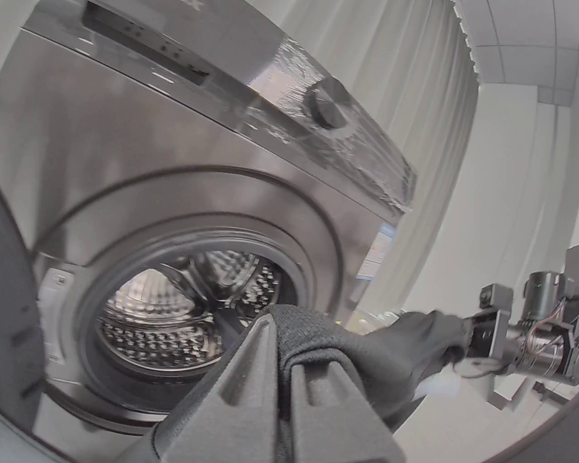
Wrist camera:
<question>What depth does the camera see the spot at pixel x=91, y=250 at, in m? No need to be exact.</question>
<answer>It's about 0.17 m away.</answer>
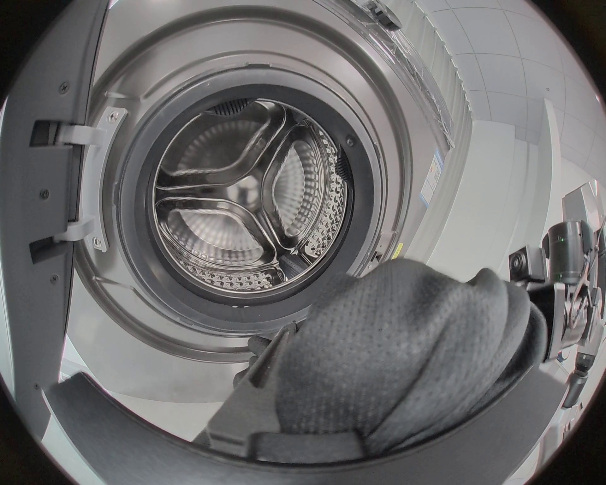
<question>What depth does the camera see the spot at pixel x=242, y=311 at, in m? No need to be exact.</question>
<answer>It's about 0.24 m away.</answer>
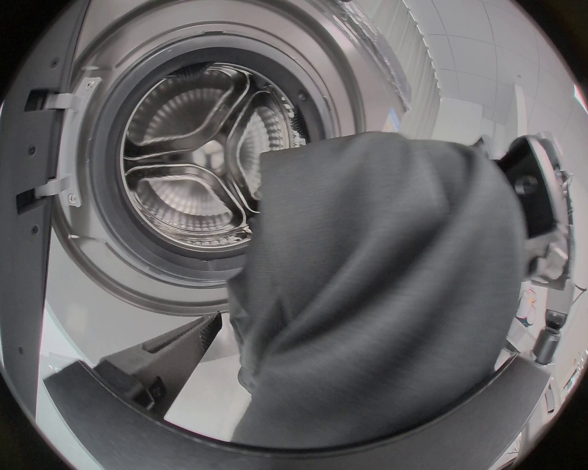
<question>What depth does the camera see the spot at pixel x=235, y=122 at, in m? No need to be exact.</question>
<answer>It's about 0.35 m away.</answer>
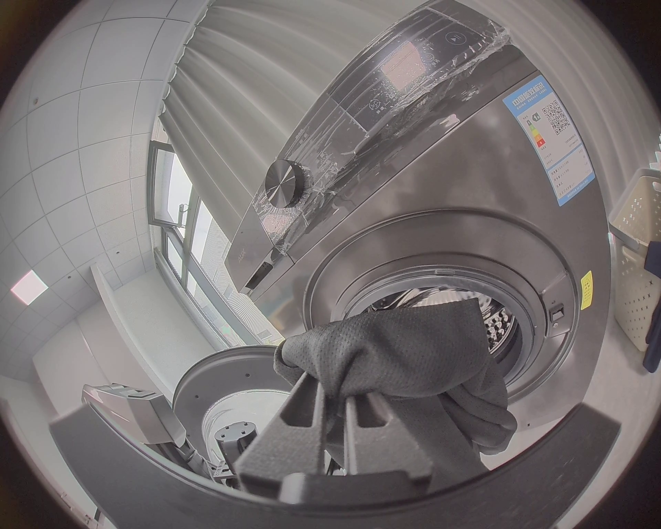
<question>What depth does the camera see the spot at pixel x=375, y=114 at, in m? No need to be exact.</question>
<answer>It's about 0.13 m away.</answer>
